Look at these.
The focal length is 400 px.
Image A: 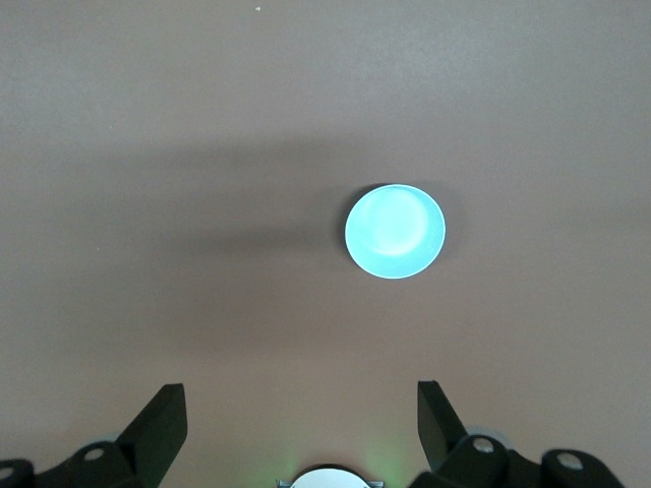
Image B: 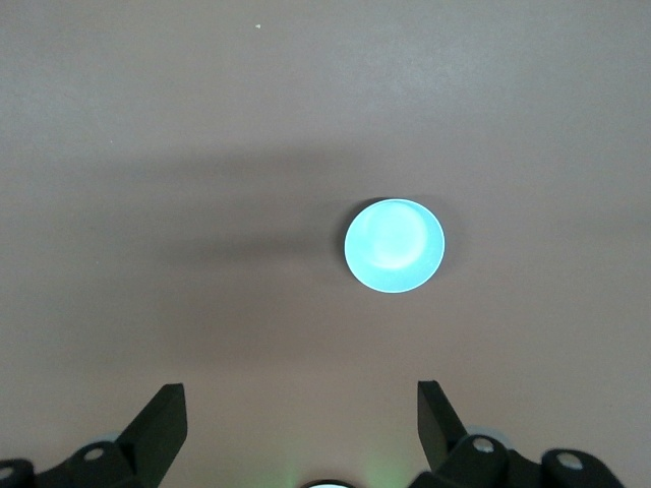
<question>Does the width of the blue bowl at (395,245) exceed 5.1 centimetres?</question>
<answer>yep</answer>
